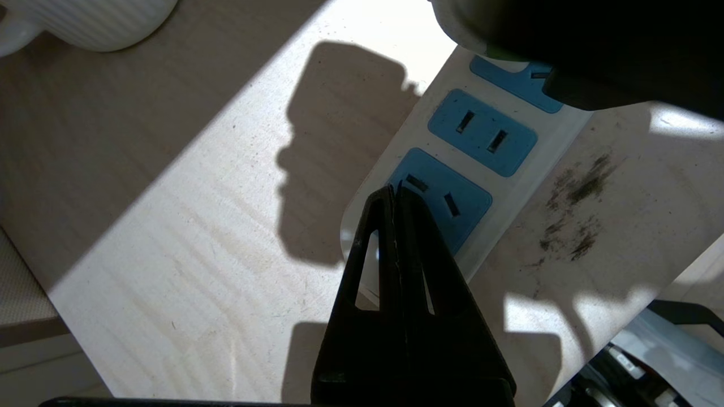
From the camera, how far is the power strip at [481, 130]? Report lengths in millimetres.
125
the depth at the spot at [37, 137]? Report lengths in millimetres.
219
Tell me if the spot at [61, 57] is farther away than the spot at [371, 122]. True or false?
true
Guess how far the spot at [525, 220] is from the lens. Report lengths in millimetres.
152
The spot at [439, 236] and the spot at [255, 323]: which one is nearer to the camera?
spot at [439, 236]
